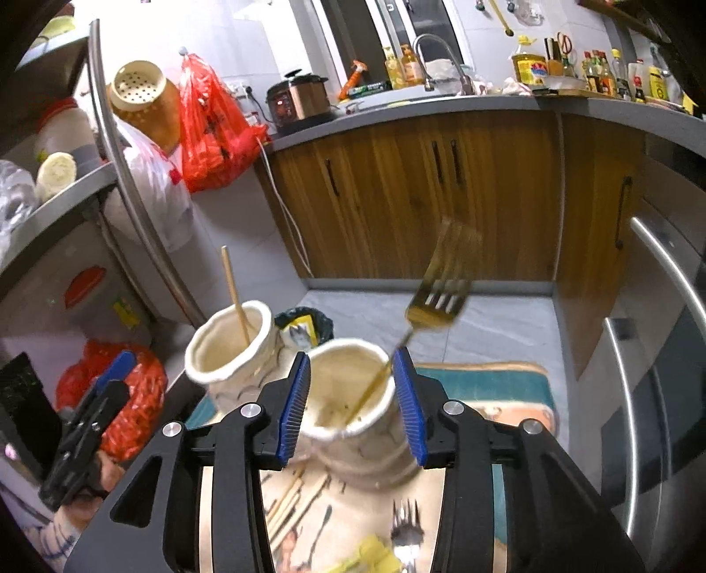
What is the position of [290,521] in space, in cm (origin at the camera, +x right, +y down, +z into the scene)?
(-6.0, 21.8, 18.3)

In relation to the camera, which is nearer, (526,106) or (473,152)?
(526,106)

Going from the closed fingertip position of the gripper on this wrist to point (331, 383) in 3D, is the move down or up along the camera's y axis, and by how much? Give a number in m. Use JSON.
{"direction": "down", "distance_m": 0.037}

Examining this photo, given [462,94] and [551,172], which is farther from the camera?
[462,94]

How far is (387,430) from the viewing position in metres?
0.160

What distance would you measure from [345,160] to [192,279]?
708 millimetres

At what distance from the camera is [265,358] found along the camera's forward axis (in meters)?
0.177

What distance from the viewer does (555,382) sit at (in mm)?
667

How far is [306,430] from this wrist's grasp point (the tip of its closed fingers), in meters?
0.062

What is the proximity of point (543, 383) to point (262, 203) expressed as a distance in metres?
1.219

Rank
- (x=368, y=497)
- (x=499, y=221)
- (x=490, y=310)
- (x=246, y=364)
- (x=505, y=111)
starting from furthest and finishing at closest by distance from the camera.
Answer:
(x=490, y=310)
(x=499, y=221)
(x=505, y=111)
(x=368, y=497)
(x=246, y=364)

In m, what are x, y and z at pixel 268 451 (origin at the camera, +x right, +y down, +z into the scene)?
(-0.023, 0.044, 0.063)

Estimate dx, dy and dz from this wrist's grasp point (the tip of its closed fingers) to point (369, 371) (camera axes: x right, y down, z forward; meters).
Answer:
(0.011, 0.023, 0.067)

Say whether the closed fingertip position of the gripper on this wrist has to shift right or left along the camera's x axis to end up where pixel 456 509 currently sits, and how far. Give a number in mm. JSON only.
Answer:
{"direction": "right", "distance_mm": 21}

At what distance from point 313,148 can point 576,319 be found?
3.573 ft

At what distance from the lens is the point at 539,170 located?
66.8 cm

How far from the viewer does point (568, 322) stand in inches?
27.74

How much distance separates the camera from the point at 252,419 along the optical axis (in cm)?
7.1

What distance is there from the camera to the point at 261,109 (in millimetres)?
1040

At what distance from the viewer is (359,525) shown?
0.174m

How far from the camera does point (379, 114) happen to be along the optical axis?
0.748 m

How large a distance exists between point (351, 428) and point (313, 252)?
1174 millimetres

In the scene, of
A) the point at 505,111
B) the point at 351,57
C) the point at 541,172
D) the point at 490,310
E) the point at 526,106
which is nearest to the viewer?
the point at 526,106

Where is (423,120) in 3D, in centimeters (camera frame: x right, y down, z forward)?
(22.6, -54.8, 72.9)

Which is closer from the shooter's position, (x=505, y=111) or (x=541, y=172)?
(x=505, y=111)

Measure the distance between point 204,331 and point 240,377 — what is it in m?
0.073

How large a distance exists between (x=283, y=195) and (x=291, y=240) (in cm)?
23.9
